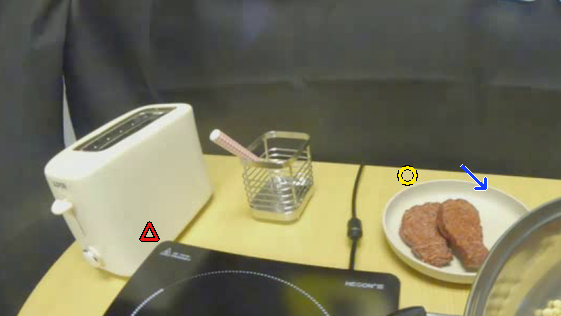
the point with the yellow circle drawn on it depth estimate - 0.581 m
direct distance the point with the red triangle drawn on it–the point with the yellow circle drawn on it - 0.448 m
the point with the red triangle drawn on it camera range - 0.436 m
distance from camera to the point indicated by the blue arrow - 0.446 m
